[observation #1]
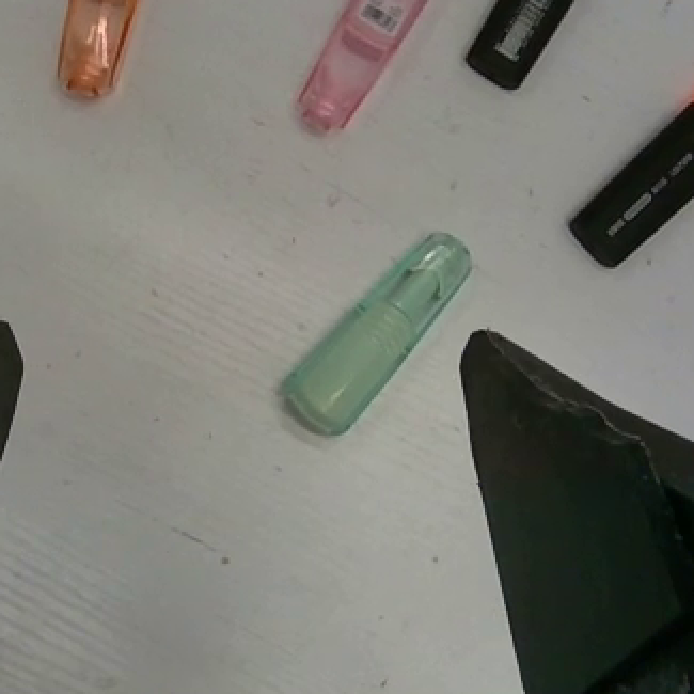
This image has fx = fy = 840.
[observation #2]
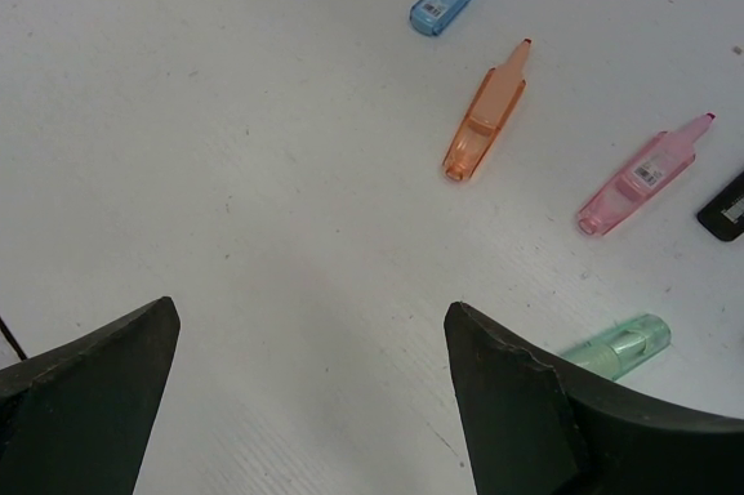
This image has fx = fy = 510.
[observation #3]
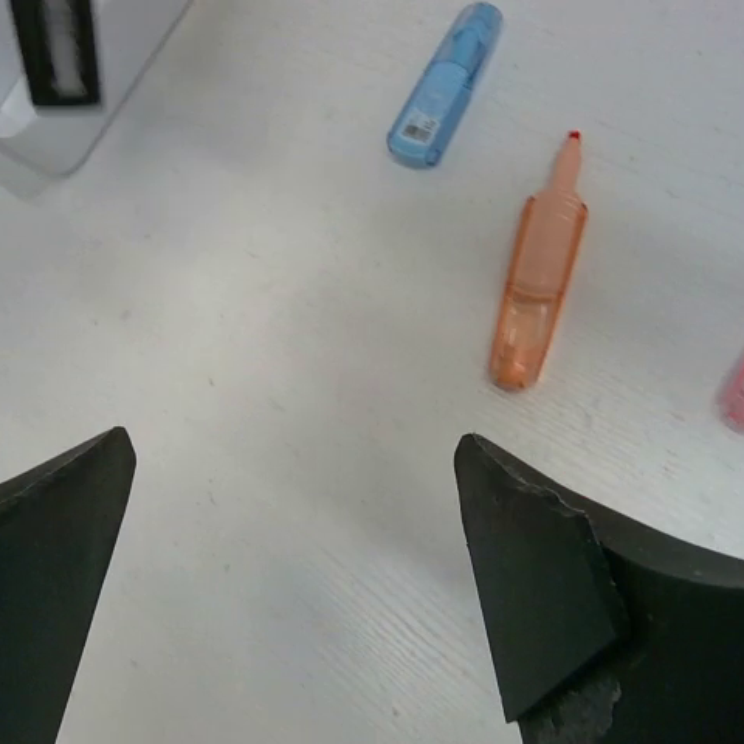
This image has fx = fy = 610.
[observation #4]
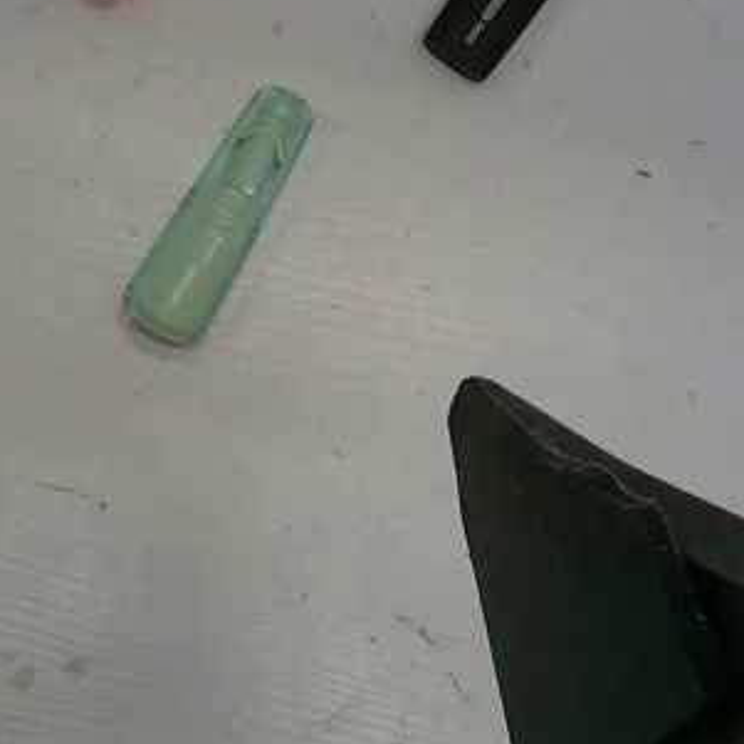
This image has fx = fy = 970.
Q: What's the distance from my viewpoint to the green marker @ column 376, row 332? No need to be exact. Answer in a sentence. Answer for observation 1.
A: The camera is 0.29 meters from the green marker @ column 376, row 332.
